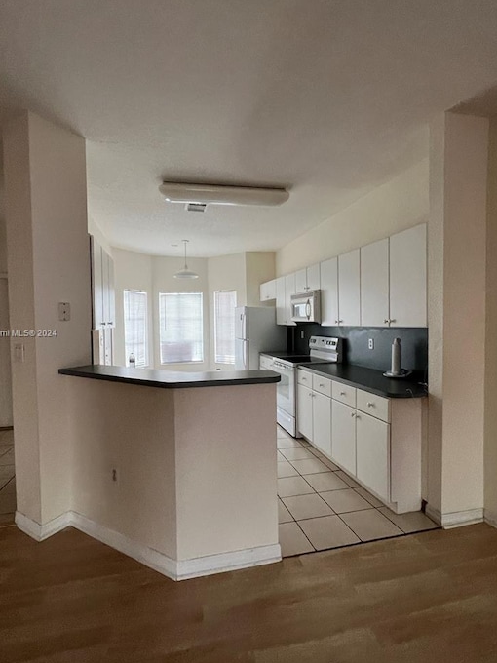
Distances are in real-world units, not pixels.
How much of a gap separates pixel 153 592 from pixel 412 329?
2636 mm

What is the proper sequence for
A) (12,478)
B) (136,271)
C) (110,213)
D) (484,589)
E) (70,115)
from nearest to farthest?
1. (484,589)
2. (70,115)
3. (12,478)
4. (110,213)
5. (136,271)

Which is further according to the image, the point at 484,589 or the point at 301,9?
the point at 484,589

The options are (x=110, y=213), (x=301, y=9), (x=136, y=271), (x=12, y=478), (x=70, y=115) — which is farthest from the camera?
(x=136, y=271)

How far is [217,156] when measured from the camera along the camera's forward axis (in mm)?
2691

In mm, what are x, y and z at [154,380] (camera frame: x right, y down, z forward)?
(-506, 263, 1808)

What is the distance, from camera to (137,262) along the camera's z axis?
6.20 m

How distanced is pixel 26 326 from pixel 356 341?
3.09 m

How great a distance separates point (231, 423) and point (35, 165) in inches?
78.7

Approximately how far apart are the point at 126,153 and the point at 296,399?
9.55 feet

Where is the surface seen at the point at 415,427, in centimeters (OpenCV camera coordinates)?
(117, 68, 242)

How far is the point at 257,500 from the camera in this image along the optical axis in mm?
1924

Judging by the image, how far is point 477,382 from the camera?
231cm

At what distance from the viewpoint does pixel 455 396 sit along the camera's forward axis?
7.44ft

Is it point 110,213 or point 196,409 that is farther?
point 110,213

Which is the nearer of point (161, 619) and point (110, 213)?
point (161, 619)

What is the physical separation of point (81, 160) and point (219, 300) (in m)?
4.45

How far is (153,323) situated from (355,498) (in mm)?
5045

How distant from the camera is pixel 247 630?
1501 millimetres

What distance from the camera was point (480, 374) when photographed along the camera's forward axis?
2.31 meters

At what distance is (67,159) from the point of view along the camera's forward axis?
230cm

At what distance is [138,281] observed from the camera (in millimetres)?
6214

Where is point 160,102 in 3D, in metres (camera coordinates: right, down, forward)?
(-0.52, -1.34, 1.99)
